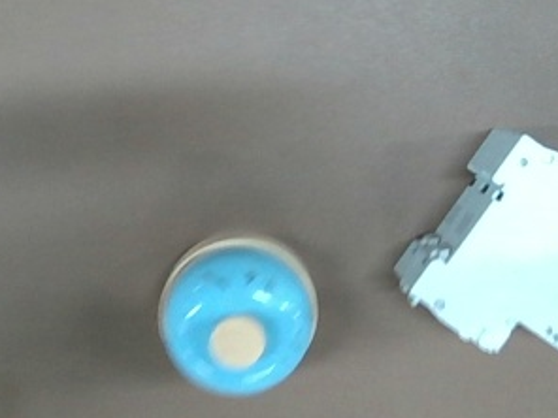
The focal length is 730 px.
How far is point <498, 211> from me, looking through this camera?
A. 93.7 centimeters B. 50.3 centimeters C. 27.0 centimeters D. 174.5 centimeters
C
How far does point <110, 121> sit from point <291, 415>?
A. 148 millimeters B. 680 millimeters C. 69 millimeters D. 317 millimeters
A
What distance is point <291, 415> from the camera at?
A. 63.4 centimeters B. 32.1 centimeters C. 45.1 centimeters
B
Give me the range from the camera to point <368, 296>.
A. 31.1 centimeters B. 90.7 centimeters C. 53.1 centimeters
A
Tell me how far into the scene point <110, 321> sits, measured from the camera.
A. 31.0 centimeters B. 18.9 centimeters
A
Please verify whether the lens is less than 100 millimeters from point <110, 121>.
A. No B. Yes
A
